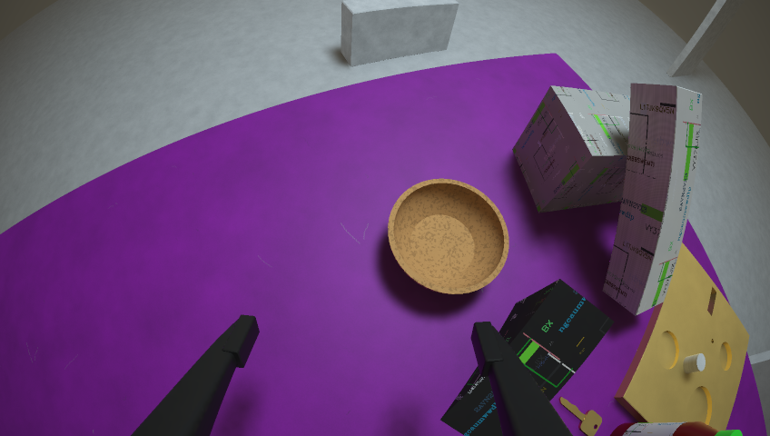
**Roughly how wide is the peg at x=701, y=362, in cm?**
1.7 centimeters

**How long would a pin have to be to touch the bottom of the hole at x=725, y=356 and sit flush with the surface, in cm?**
0.7 centimeters

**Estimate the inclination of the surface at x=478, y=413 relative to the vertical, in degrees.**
59 deg

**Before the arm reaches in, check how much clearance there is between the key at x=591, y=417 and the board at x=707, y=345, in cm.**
2.2 centimeters

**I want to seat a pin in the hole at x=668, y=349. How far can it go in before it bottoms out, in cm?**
0.4 centimeters

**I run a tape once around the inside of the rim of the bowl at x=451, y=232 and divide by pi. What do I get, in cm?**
7.8 centimeters

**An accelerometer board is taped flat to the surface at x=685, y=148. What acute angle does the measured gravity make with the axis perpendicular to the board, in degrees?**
46 deg

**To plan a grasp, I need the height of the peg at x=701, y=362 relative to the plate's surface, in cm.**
1.7 centimeters

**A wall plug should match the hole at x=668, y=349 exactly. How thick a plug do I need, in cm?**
3.6 centimeters

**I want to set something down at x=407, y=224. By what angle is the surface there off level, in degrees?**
47 deg

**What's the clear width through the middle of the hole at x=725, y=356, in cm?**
3.3 centimeters

